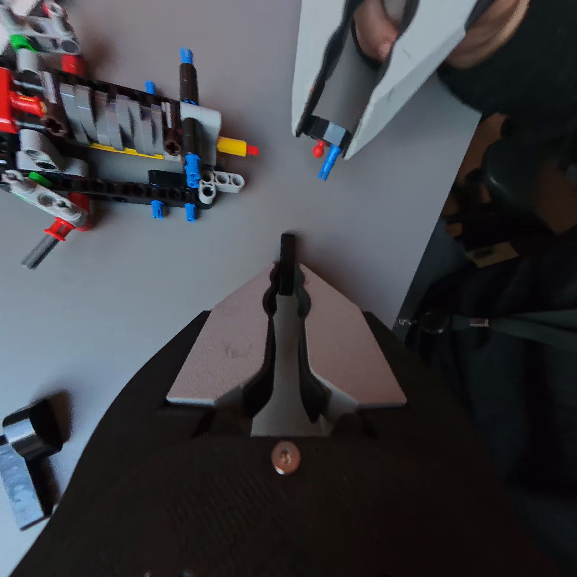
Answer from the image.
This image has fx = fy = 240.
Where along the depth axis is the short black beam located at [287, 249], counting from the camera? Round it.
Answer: 15 centimetres
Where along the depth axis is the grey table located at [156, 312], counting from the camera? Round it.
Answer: 13 centimetres
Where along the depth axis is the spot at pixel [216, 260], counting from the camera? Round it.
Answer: 14 centimetres
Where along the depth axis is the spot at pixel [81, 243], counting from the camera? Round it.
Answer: 12 centimetres
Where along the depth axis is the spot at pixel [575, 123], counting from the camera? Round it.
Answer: 25 centimetres
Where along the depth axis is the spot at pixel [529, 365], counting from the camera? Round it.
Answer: 22 centimetres
